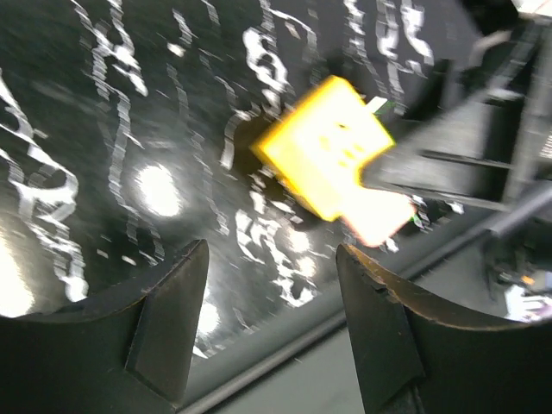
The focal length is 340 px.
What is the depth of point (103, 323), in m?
0.062
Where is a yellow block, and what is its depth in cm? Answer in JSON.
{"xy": [323, 142], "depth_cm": 18.8}
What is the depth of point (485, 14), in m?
0.234
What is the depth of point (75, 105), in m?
0.183
